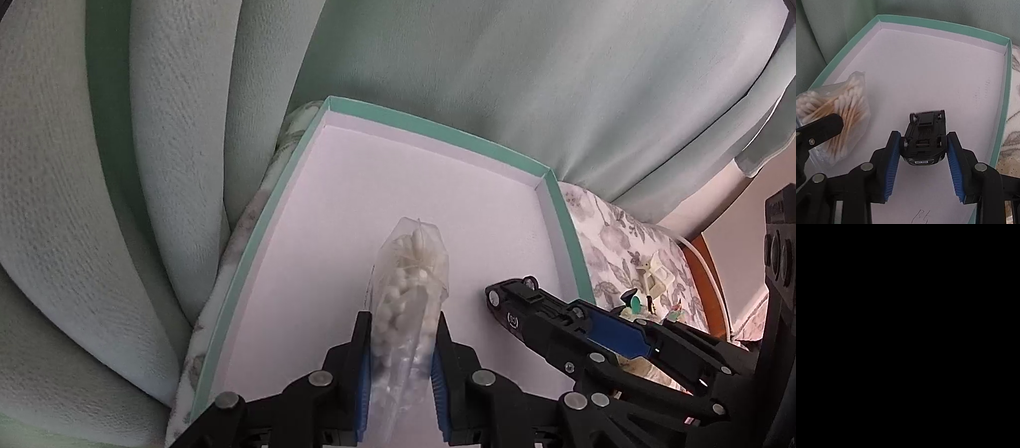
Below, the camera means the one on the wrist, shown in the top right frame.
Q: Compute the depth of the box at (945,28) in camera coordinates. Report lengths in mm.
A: I'd estimate 251 mm.
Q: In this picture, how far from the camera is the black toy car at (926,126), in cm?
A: That's 12.6 cm.
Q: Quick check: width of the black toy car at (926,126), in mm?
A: Looks like 32 mm.
